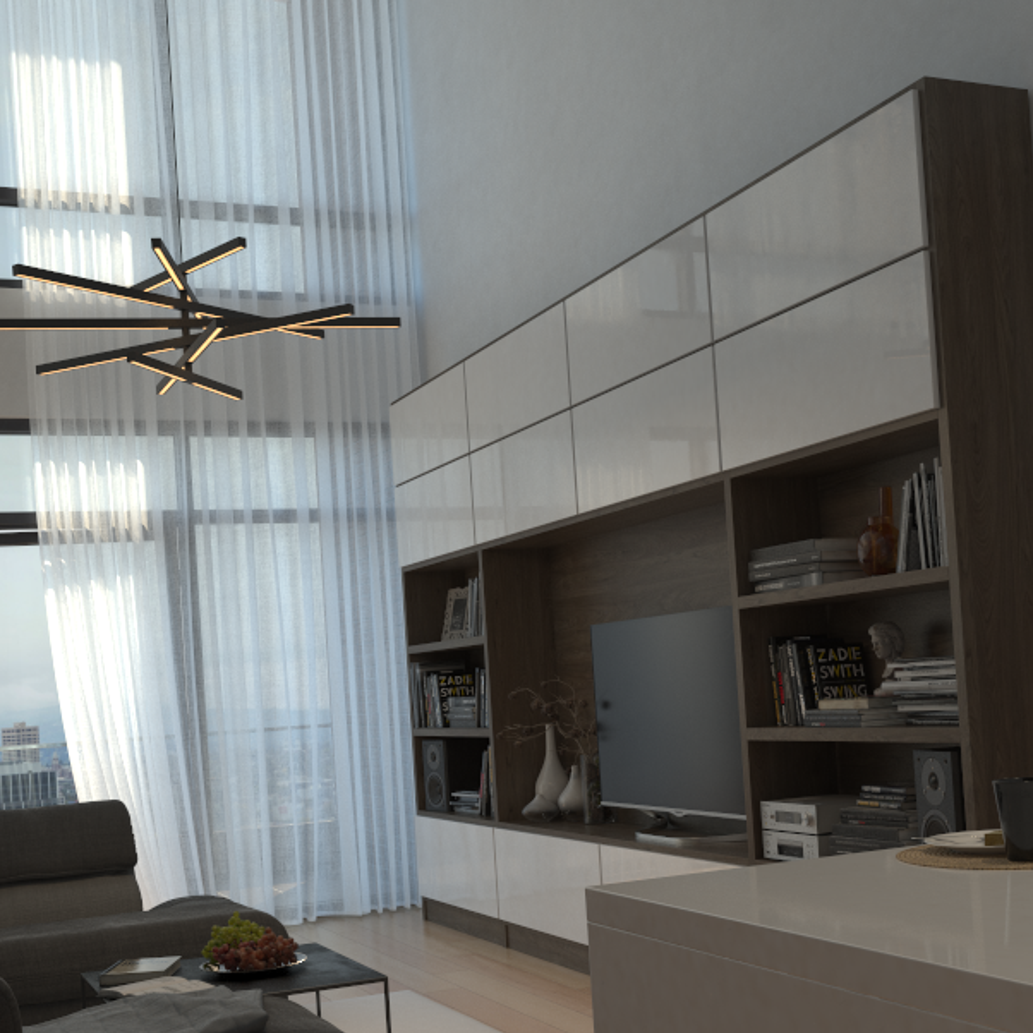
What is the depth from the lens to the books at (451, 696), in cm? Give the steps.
Edge pixels: (450, 672), (450, 727)
True size across the view ~ 25.6 cm
Apparent size = 727 - 672 = 55 px
Focal length ~ 1520 px
Distance = focal length * true size / apparent size = 1520 * 25.6 / 55 = 707.5 cm
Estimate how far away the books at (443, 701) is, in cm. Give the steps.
Edge pixels: (446, 672), (446, 727)
True size across the view ~ 26.0 cm
Apparent size = 727 - 672 = 55 px
Distance = focal length * true size / apparent size = 1520 * 26.0 / 55 = 718.5 cm
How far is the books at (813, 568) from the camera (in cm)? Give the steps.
Edge pixels: (747, 573), (858, 554)
True size across the view ~ 32.9 cm
Apparent size = sqrt((858 - 747)**2 + (573 - 554)**2) = 113 px
Distance = focal length * true size / apparent size = 1520 * 32.9 / 113 = 442.5 cm
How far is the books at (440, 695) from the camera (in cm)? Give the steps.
Edge pixels: (410, 695), (473, 695)
True size across the view ~ 30.3 cm
Apparent size = 473 - 410 = 63 px
Distance = focal length * true size / apparent size = 1520 * 30.3 / 63 = 731.0 cm
